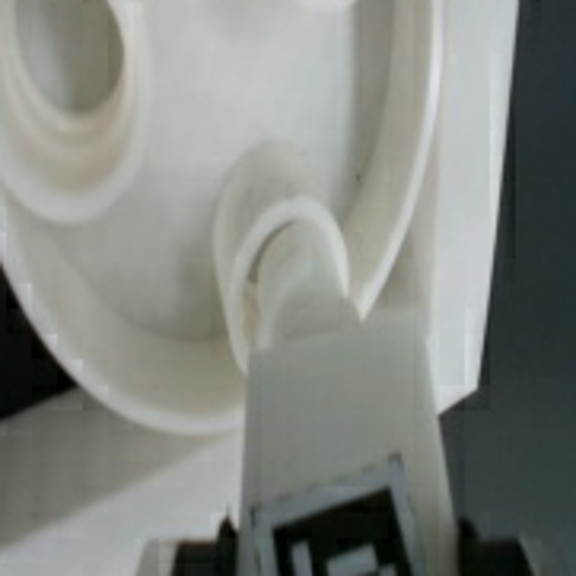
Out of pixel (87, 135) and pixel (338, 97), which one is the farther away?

The more distant is pixel (338, 97).

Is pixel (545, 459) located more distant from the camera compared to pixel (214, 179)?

Yes.

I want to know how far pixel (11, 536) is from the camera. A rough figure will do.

That's 135 mm.

